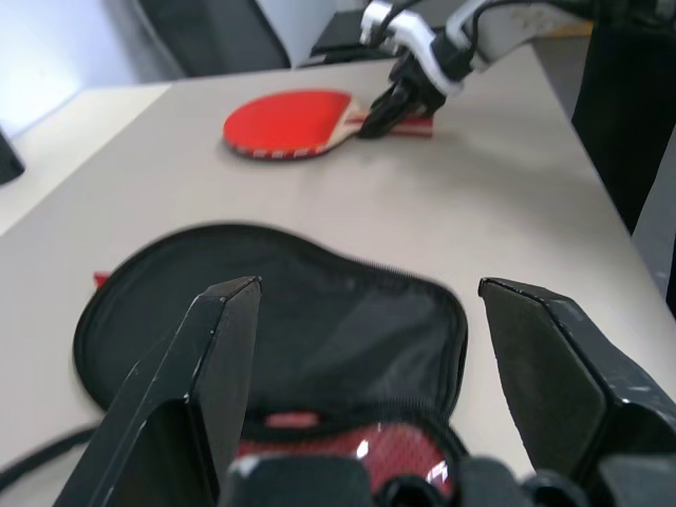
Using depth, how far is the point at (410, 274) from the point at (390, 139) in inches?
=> I get 8.2 inches.
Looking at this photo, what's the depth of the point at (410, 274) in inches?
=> Depth: 11.6 inches.
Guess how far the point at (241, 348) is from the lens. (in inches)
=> Its depth is about 3.2 inches.
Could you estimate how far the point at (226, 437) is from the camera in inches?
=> 2.8 inches, roughly.
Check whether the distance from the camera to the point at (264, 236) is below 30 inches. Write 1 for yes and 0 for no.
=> 1
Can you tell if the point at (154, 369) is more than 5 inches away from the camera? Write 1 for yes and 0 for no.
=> 0
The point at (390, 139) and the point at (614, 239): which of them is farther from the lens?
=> The point at (390, 139).
